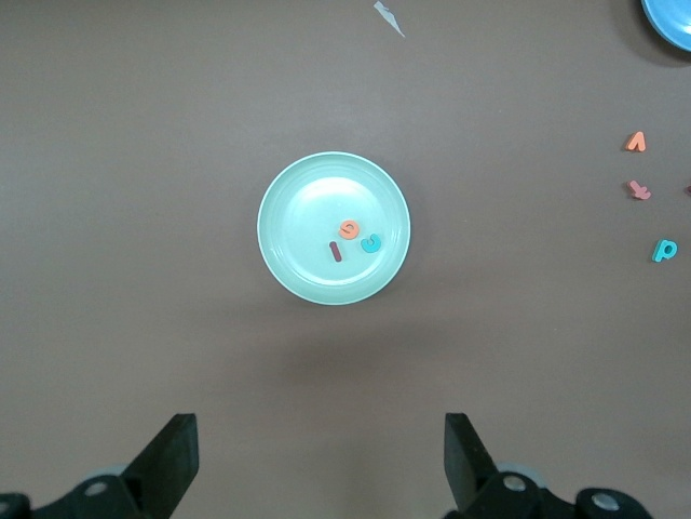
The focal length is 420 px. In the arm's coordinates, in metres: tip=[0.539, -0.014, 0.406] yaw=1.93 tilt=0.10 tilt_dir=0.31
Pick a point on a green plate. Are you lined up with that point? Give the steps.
Green plate: at (329, 265)
Spot straight below the gripper: (342, 254)
Gap right in the image ≈ -0.018 m
Gap up in the image ≈ -0.014 m
Image right, in the arm's axes = (cos(yaw), sin(yaw)) = (cos(1.93), sin(1.93)) = (-0.352, 0.936)
Image up, in the arm's axes = (-sin(yaw), cos(yaw)) = (-0.936, -0.352)
Move = gap right × image right + gap up × image up = -0.018 × (-0.352, 0.936) + (-0.014) × (-0.936, -0.352) = (0.019, -0.012) m
New position = tip + move = (0.539, -0.014) + (0.019, -0.012) = (0.558, -0.026) m
Length of the move = √(0.019² + (-0.012)²) = 0.022 m
Lined up (within 0.02 m)? 0.022 ≥ 0.02, so no
